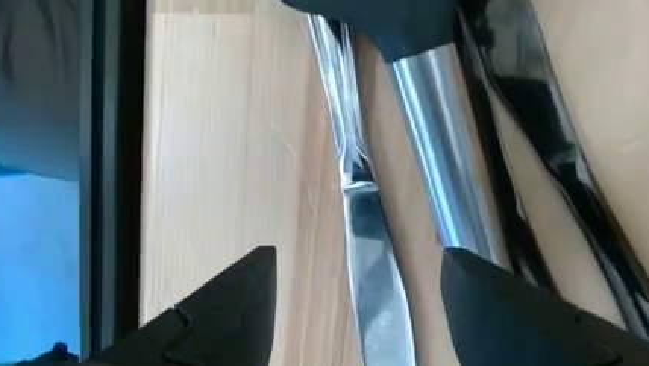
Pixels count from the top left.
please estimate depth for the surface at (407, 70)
Roughly 14.2 centimeters.
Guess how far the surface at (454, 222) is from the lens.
Roughly 14.9 centimeters.
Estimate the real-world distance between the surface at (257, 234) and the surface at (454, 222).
Roughly 7.4 centimeters.
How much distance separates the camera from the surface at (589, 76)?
Roughly 14.4 centimeters.
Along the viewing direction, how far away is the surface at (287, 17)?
Roughly 17.2 centimeters.
